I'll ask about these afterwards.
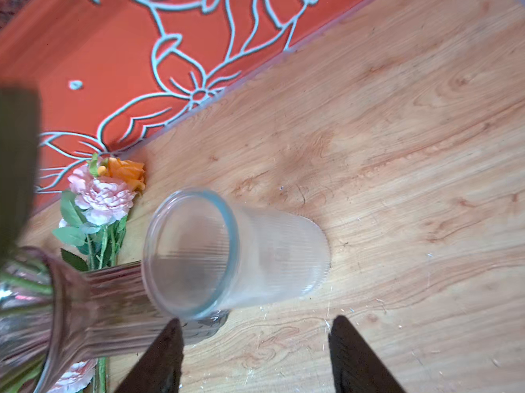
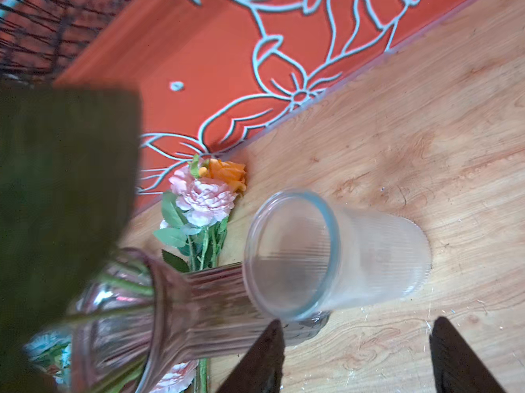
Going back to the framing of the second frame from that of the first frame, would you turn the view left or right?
Left.
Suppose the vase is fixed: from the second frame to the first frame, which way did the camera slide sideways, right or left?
Right.
